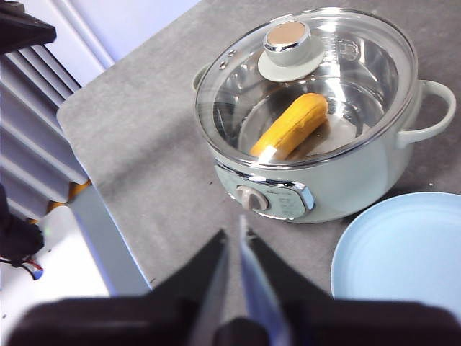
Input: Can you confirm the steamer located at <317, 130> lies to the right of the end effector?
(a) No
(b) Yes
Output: (b) Yes
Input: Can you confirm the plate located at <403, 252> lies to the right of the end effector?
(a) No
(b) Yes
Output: (b) Yes
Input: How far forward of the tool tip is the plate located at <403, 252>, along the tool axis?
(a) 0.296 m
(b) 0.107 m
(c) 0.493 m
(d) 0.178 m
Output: (d) 0.178 m
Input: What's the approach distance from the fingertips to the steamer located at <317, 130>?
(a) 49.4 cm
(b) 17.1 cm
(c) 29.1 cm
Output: (c) 29.1 cm
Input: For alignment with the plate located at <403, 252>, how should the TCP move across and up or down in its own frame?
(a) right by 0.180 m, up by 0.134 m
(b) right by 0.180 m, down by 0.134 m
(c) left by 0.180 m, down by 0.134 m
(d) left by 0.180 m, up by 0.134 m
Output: (b) right by 0.180 m, down by 0.134 m
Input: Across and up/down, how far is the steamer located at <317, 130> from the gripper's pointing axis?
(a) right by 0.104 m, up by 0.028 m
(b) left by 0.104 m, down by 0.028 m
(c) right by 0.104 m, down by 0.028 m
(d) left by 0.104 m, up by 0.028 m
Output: (c) right by 0.104 m, down by 0.028 m
